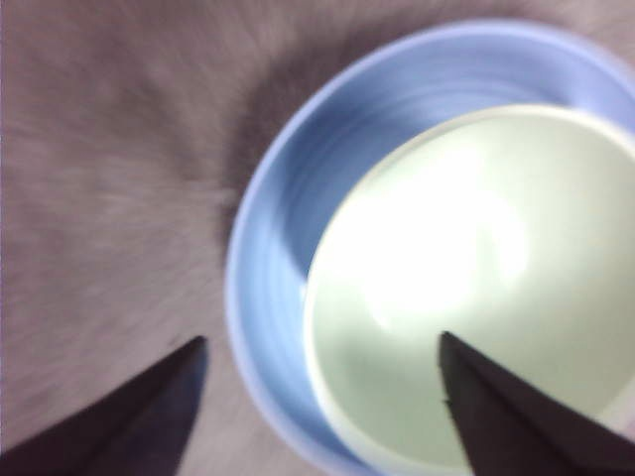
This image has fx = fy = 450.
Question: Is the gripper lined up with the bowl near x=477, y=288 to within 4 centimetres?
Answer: no

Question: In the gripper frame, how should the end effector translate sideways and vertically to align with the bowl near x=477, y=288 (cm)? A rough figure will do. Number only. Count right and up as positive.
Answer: (7, -2)

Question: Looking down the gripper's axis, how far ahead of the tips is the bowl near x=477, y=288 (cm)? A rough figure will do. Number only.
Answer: 8

